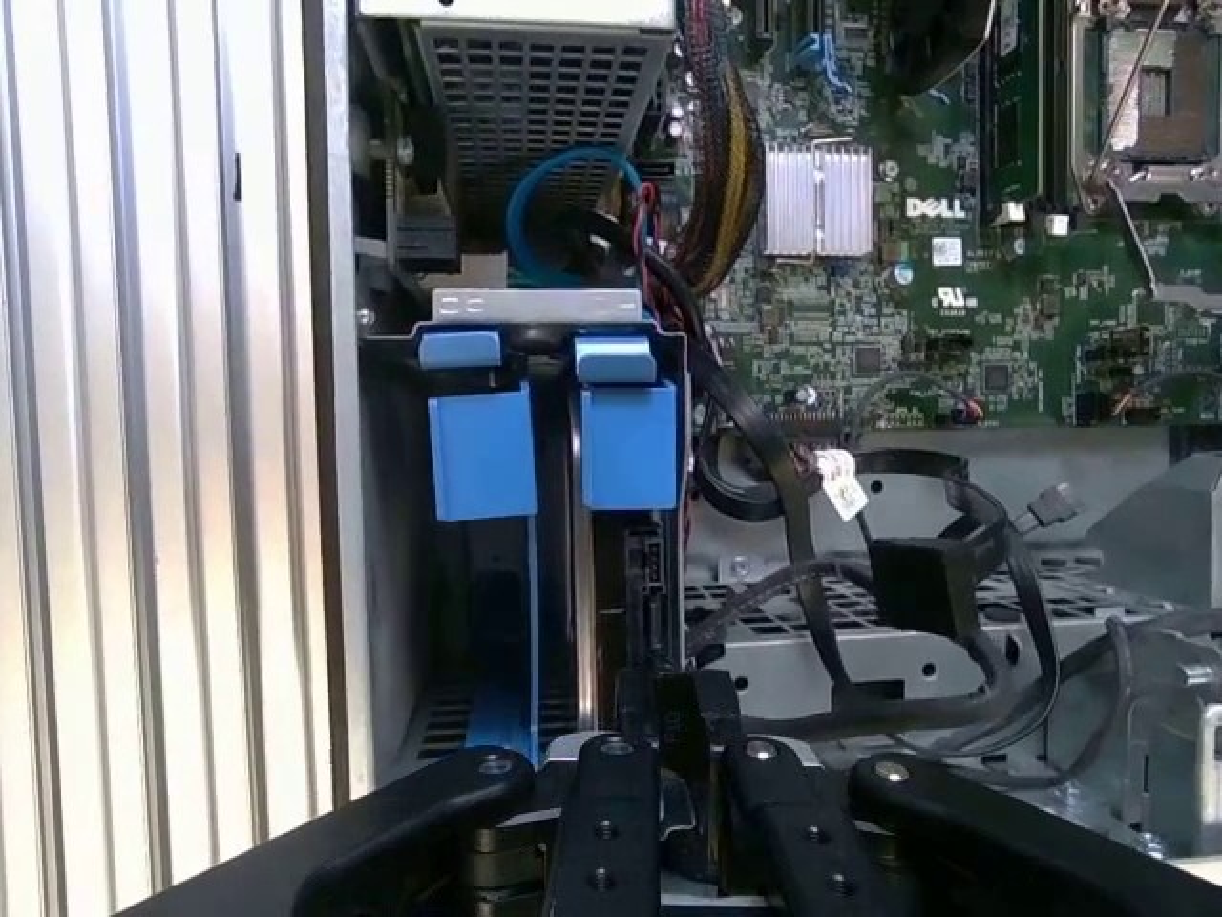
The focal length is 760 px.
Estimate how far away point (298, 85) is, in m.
0.305
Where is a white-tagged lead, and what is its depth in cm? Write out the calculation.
Location: (839, 488)
Endpoints: (829, 449), (853, 516)
Apparent size = √((853 - 829)² + (516 - 449)²) = 71 px
Actual size ≈ 2.0 cm
Distance = focal length · actual size / apparent size = 760 · 2.0 / 71 = 21.4 cm
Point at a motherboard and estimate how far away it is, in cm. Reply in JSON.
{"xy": [898, 289], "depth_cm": 31.0}
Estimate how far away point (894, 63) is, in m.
0.290
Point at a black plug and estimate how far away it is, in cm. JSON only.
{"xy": [917, 574], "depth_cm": 11.4}
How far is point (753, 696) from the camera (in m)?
0.227
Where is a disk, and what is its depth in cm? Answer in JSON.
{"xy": [631, 574], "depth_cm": 16.9}
